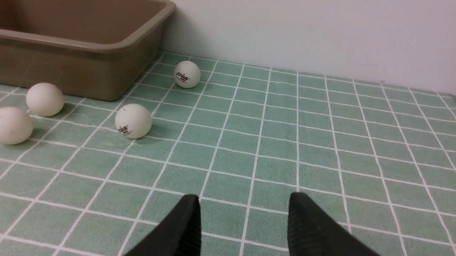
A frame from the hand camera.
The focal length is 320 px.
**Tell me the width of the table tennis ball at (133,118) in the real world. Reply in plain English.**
Width-wise, the table tennis ball at (133,118) comes in at 4.0 cm.

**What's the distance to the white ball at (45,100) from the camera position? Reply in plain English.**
The white ball at (45,100) lies at roughly 37.6 cm from the camera.

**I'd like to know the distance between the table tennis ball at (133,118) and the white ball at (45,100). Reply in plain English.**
The distance separating the table tennis ball at (133,118) and the white ball at (45,100) is roughly 11.2 cm.

